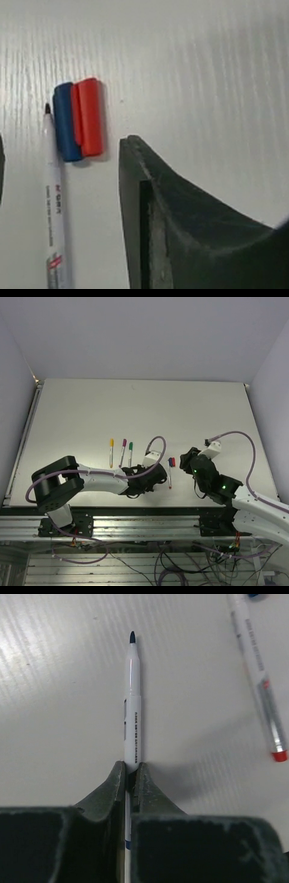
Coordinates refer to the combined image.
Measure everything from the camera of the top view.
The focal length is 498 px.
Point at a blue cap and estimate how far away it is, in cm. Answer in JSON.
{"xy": [67, 121], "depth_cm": 26.2}
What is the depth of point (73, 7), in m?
0.29
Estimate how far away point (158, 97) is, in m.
0.26
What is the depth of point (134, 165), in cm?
11.2
